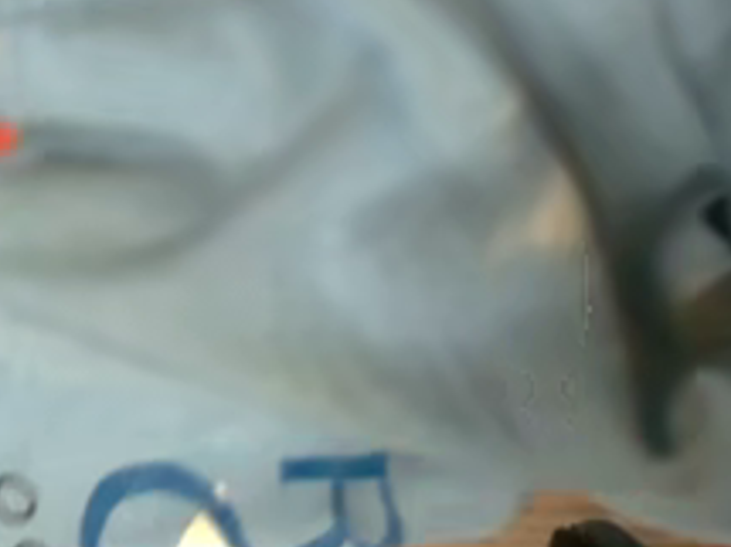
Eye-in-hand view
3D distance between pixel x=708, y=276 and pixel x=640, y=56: 4.6 centimetres.
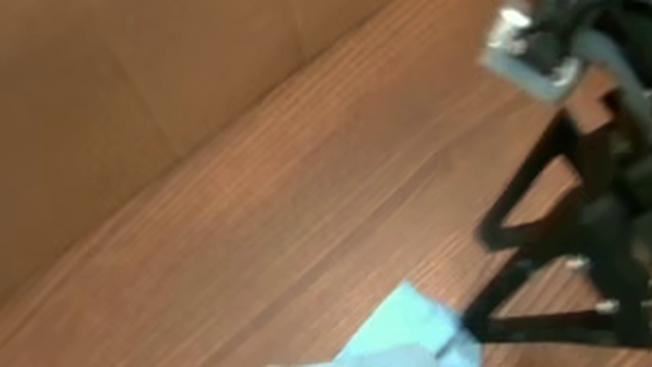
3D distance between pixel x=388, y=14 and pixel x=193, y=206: 26.2 centimetres.
